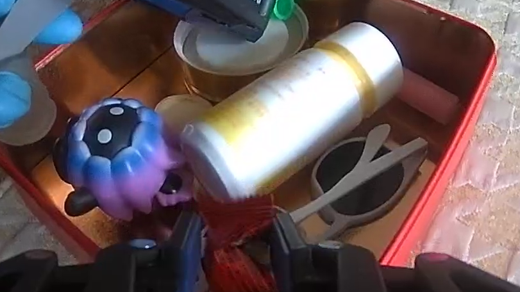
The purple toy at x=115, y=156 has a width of 1.9 in.
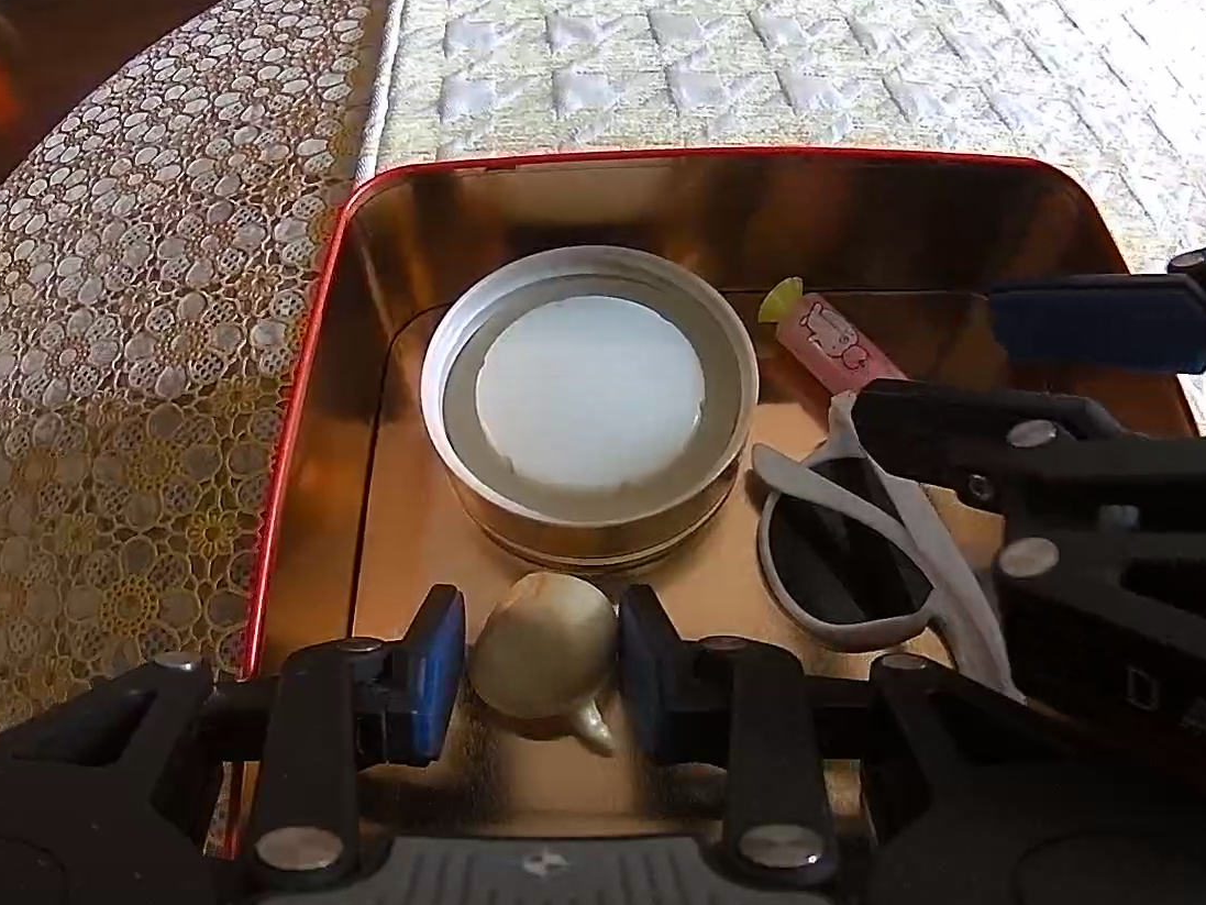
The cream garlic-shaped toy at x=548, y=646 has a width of 0.9 in.
